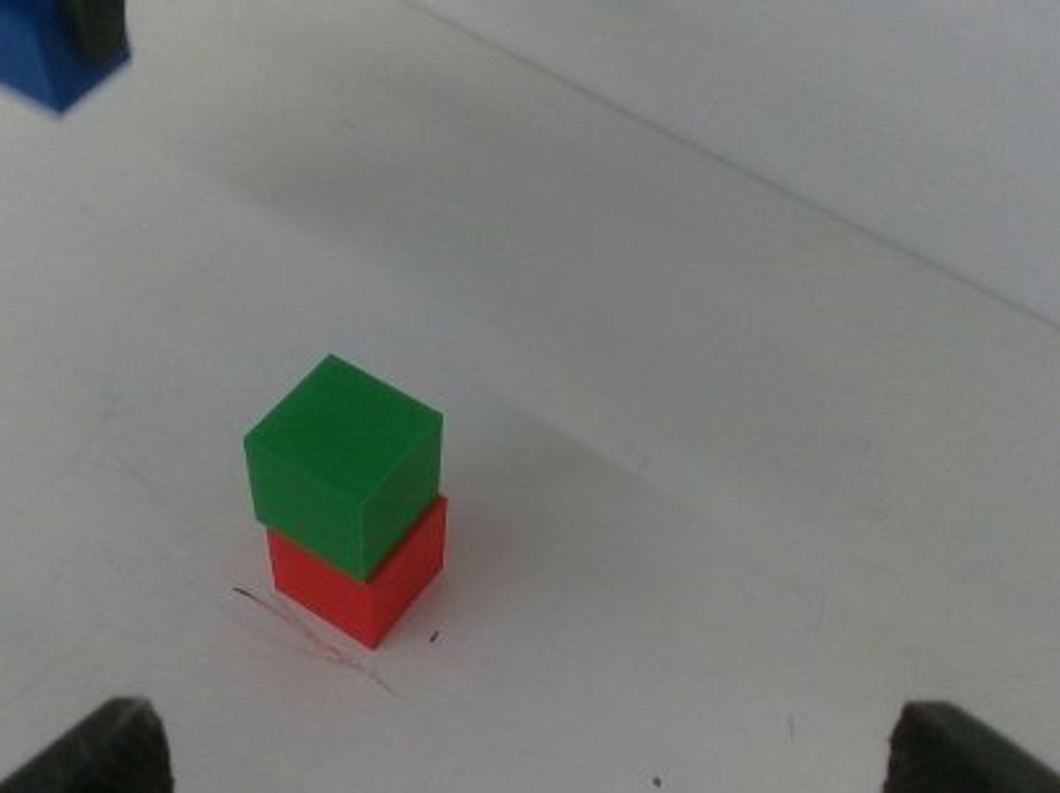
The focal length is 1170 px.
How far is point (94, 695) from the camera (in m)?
0.461
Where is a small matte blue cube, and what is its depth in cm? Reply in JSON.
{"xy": [6, 50], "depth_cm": 48.6}
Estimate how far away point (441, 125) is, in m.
0.665
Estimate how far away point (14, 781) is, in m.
0.096
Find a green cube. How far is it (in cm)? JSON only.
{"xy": [345, 444], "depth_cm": 40.6}
